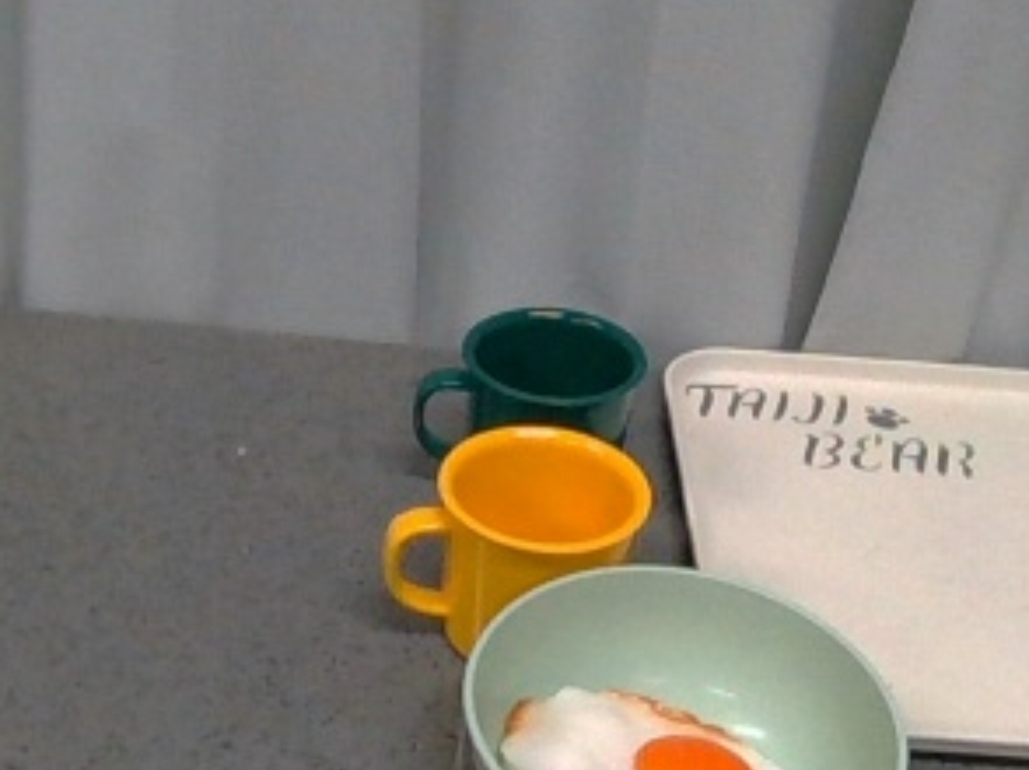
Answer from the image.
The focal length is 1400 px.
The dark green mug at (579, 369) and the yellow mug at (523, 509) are 103 mm apart.
